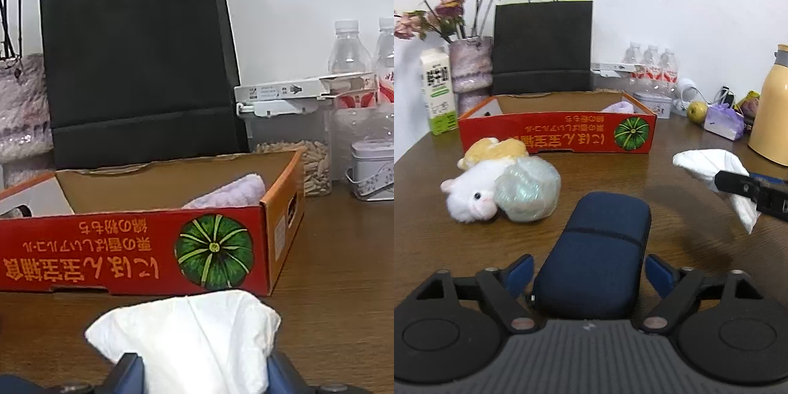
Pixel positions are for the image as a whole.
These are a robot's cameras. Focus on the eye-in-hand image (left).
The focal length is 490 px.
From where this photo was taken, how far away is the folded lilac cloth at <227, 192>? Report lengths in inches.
15.7 inches
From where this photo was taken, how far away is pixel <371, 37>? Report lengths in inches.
25.3 inches
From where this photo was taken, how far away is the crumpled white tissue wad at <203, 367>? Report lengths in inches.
5.2 inches
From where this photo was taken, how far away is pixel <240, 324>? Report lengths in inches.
5.8 inches
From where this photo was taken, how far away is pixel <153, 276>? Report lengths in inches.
14.7 inches
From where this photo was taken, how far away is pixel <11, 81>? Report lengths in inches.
25.3 inches
